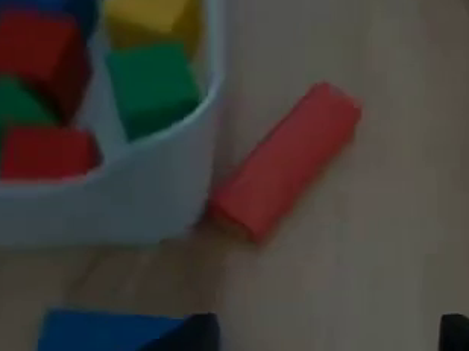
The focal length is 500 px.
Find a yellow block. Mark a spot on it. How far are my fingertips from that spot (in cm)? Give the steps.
Where the fingertips would meet: pixel (333, 334), depth: about 10.9 cm
Yellow block: pixel (151, 12), depth: about 19.9 cm
Forward = object depth - fingertip depth = 19.9 - 10.9 = 9.0 cm
Right of the fingertips: about -6.5 cm
Down from the fingertips: about -11.4 cm
Distance = sqrt(forward^2 + right^2 + down^2) = sqrt(9.0^2 + (-6.5)^2 + (-11.4)^2) = 15.9 cm
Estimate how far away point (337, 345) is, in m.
0.194
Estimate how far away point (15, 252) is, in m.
0.199
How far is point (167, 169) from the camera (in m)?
0.157
